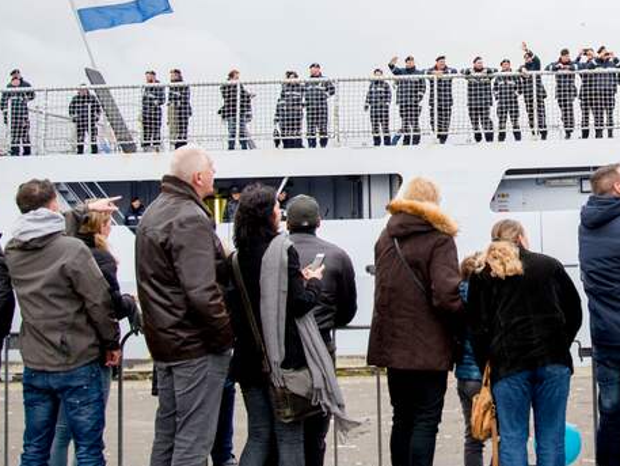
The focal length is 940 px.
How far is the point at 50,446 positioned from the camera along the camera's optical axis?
541cm

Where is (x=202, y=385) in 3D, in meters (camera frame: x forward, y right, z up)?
(4.96, -0.49, -0.73)

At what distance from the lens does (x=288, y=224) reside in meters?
5.40

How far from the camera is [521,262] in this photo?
492cm

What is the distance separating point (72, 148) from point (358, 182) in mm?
4160

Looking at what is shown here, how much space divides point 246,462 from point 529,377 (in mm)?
1548

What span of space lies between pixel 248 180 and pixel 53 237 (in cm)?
900

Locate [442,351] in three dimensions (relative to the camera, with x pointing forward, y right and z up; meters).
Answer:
(5.09, 0.71, -0.63)

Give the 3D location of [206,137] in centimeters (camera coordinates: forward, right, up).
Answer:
(1396, -140, 137)

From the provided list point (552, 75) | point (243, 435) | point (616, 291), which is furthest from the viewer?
point (552, 75)

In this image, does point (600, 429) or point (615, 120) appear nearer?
point (600, 429)

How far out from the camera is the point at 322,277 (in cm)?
515

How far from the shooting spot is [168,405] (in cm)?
504

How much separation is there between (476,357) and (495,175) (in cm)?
812

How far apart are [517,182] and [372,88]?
250 centimetres

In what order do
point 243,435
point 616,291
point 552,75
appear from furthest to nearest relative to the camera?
point 552,75 > point 243,435 > point 616,291

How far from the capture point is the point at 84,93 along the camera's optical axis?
47.0ft

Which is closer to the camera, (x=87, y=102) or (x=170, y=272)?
(x=170, y=272)

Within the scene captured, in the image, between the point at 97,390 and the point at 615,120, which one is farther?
the point at 615,120

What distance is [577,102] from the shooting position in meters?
12.8

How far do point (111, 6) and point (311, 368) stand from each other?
10.3 metres

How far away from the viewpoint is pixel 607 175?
4.91m

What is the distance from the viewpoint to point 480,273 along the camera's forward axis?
199 inches
